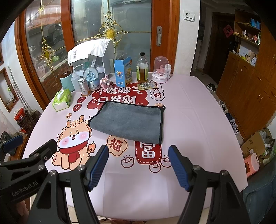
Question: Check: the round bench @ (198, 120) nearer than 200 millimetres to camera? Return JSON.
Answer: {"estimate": false}

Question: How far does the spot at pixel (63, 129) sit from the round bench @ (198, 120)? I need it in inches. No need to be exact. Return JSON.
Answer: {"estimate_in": 26}

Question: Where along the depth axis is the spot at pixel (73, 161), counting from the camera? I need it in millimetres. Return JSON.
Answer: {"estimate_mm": 320}

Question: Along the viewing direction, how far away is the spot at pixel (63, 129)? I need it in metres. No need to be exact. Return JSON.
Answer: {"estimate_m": 0.42}

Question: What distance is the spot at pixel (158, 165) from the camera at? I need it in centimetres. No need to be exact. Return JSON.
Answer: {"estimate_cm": 32}

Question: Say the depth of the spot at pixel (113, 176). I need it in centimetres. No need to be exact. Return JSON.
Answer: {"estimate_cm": 30}

